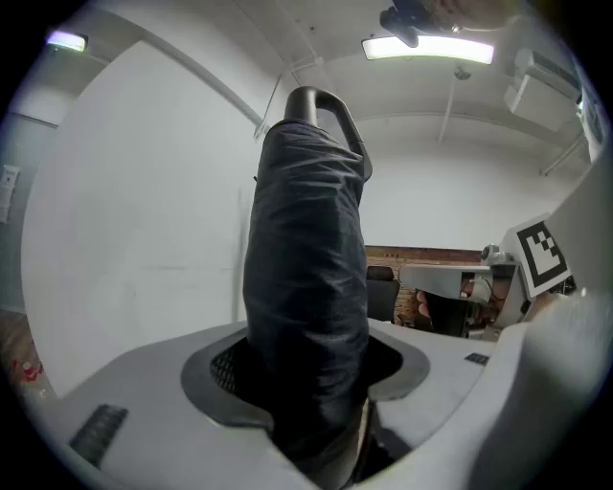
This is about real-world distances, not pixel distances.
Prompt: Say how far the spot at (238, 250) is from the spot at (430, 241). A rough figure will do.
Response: 2.18 m

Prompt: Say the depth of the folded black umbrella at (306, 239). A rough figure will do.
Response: 0.06 m

